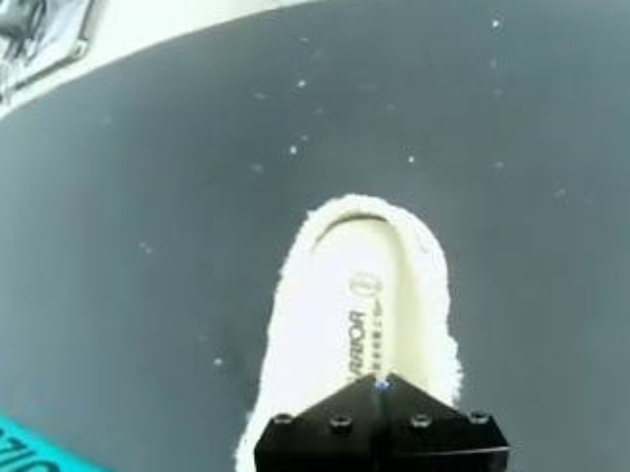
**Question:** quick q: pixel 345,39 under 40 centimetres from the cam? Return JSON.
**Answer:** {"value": true}

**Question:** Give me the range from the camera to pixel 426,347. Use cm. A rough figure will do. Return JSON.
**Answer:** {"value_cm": 15}

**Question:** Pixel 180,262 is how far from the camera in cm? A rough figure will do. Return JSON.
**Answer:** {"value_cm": 27}

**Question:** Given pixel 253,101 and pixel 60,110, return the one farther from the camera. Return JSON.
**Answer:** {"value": "pixel 60,110"}

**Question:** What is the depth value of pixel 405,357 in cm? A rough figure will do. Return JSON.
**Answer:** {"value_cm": 17}

